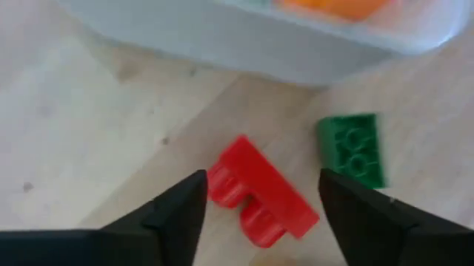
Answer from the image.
Measuring each object's horizontal distance from the right edge of the image, which is farther, the small green brick at pixel (354,148) or the red brick at pixel (258,199)?
=> The red brick
If you sort the red brick at pixel (258,199) and the small green brick at pixel (354,148) by negative x ascending, which is at index 0, the small green brick at pixel (354,148) or the red brick at pixel (258,199)?
=> The small green brick
